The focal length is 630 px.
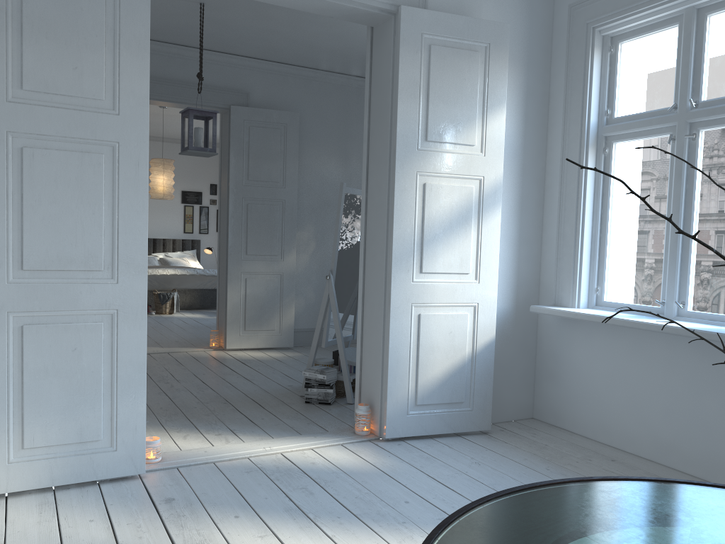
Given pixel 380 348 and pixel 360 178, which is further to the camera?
pixel 360 178

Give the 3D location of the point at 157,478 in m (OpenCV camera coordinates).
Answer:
(-0.93, 0.88, 2.84)

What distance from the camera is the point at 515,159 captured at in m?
3.84

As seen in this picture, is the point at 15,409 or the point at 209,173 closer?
the point at 15,409

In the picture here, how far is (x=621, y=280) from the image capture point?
3.56 meters

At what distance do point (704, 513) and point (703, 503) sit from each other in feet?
0.21

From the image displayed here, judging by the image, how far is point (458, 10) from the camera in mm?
3556

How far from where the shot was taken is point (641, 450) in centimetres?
336

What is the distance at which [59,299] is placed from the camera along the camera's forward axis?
103 inches

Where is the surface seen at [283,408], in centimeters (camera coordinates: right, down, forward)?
(-51, 81, 409)

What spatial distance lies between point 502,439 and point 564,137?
181 cm

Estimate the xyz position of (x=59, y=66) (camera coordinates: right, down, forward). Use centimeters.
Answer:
(-123, -88, 255)

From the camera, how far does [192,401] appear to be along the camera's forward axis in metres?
4.18

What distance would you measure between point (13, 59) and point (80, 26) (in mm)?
295

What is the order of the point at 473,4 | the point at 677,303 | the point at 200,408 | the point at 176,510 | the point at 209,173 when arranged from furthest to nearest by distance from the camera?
the point at 209,173, the point at 200,408, the point at 473,4, the point at 677,303, the point at 176,510

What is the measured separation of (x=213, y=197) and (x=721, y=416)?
995cm

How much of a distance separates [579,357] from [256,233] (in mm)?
3451

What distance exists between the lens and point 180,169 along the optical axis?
444 inches

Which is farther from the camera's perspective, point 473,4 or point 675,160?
point 473,4

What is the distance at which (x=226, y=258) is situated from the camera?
6108mm

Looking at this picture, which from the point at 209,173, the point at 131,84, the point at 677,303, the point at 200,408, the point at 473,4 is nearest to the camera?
the point at 131,84

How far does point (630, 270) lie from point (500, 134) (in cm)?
105

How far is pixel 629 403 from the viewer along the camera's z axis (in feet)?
11.2
